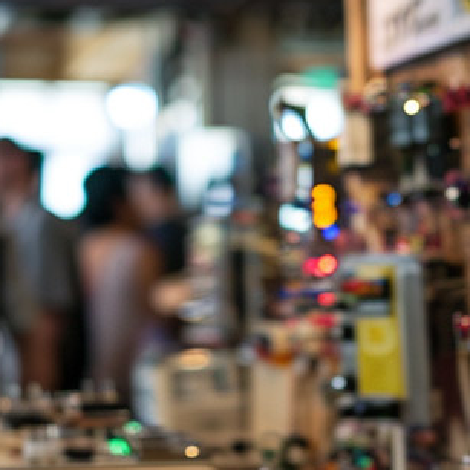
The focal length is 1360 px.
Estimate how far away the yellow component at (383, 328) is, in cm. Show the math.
Endpoints: (377, 265), (381, 400)
Actual span ~ 31.9 cm
Span in pixels = sqrt((381 - 377)**2 + (400 - 265)**2) = 135 px
Distance = focal length * actual span / span in pixels = 1360 * 31.9 / 135 = 321.4 cm
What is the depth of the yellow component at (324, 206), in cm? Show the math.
Endpoints: (322, 182), (325, 230)
Actual span ~ 13.0 cm
Span in pixels = sqrt((325 - 322)**2 + (230 - 182)**2) = 48 px
Distance = focal length * actual span / span in pixels = 1360 * 13.0 / 48 = 368.3 cm
